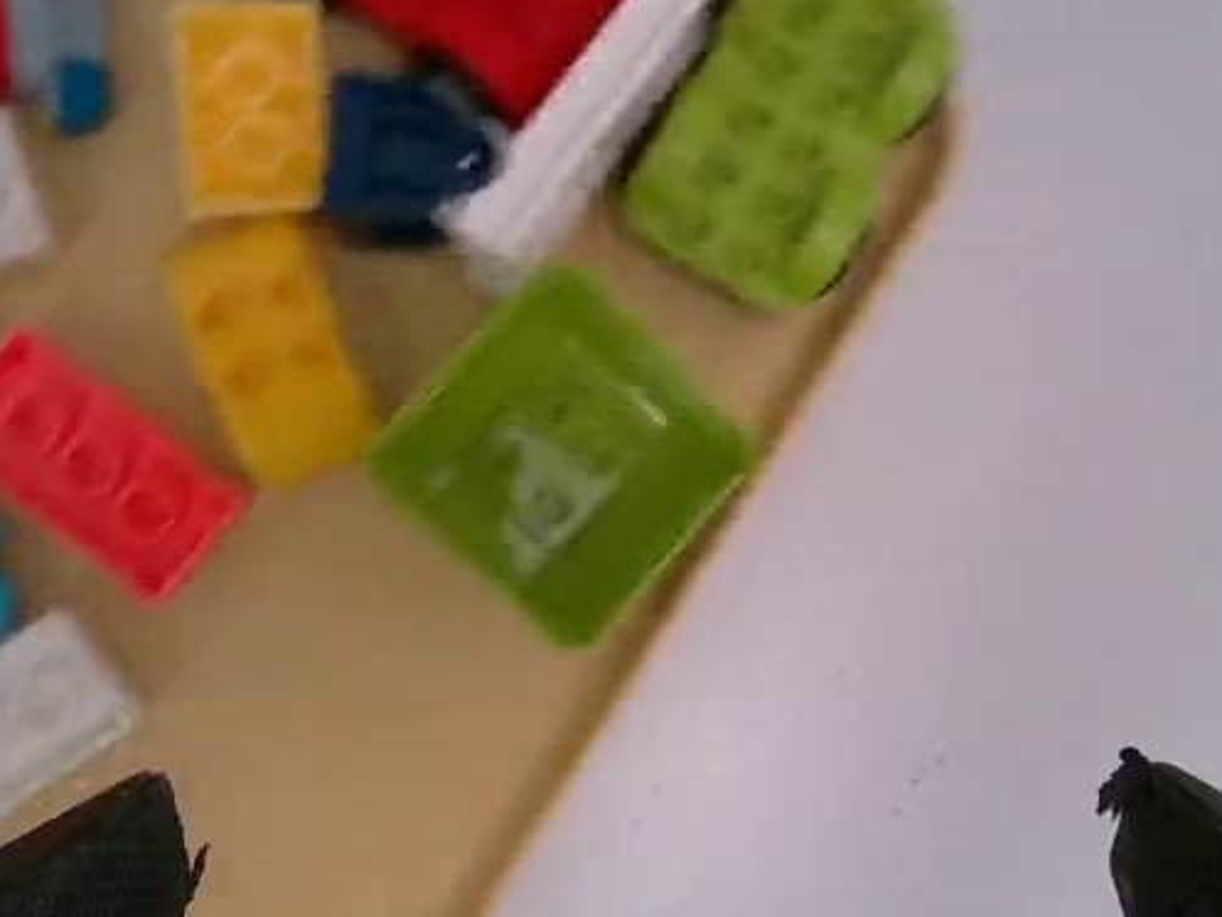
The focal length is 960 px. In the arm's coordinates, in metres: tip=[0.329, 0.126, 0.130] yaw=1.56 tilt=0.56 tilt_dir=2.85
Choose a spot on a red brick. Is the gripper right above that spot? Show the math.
Red brick: pixel (89, 458)
Spot straight below the gripper: (546, 655)
Error right in the image ≈ -0.108 m
Error up in the image ≈ 0.049 m
Image right, in the arm's axes = (cos(yaw), sin(yaw)) = (cos(1.56), sin(1.56)) = (0.011, 1.000)
Image up, in the arm's axes = (-sin(yaw), cos(yaw)) = (-1.000, 0.011)
Move = error right × image right + error up × image up = -0.108 × (0.011, 1.000) + 0.049 × (-1.000, 0.011) = (-0.050, -0.107) m
Target = tip + move = (0.329, 0.126) + (-0.050, -0.107) = (0.279, 0.019) m
Length of the move = √((-0.050)² + (-0.107)²) = 0.118 m
Lined up (within 0.02 m)? 0.118 ≥ 0.02, so no
